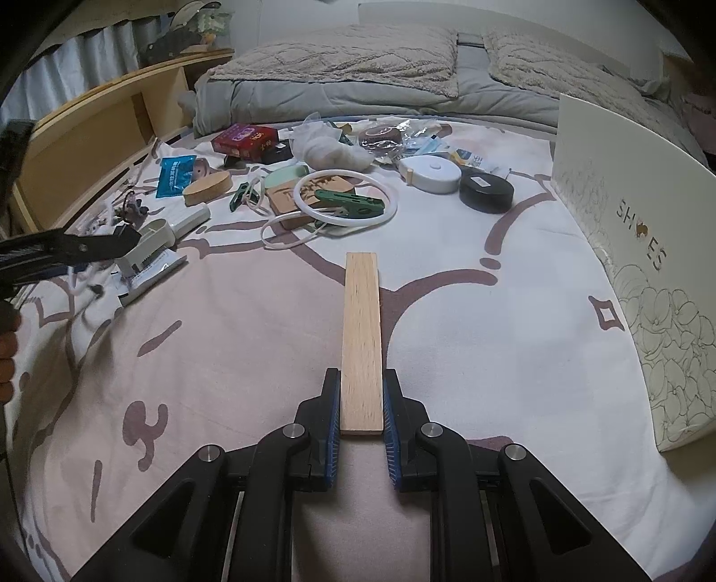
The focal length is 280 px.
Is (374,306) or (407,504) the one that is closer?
(407,504)

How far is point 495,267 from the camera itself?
0.153 metres

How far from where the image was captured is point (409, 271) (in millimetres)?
155

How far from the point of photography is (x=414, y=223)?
0.623 ft

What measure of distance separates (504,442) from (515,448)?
0.076 feet

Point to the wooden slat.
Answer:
[361, 340]

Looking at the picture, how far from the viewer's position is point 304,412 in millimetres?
88

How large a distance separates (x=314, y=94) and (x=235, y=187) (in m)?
0.461

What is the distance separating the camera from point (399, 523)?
7.3 centimetres

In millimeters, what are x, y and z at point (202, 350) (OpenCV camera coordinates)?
(-83, 23, 128)

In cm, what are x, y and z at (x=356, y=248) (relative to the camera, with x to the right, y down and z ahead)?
(-0.2, -3.8, 17.3)

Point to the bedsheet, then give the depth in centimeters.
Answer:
(492,314), 12.9 centimeters

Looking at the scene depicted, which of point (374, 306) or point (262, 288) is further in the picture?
point (262, 288)

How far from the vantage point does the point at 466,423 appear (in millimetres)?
95

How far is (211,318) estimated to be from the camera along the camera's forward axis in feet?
0.467

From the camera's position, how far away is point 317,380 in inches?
4.46

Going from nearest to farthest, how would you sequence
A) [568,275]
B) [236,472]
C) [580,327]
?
[236,472] < [580,327] < [568,275]

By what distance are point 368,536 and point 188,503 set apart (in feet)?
0.194

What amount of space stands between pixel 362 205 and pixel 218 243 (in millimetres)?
118
